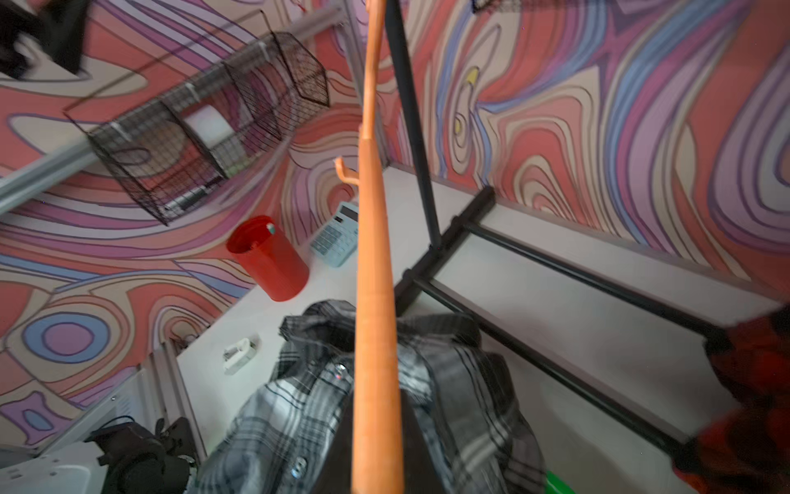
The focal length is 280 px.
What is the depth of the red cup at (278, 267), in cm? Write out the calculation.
Physical size ~ 18.1 cm
Edges: (240, 225), (300, 290)
Apparent size = sqrt((300 - 240)**2 + (290 - 225)**2) = 88 px
Depth = focal length * physical size / apparent size = 280 * 18.1 / 88 = 57.6 cm
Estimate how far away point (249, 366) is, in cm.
53.8
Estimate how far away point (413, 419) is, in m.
0.075
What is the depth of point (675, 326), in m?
0.387
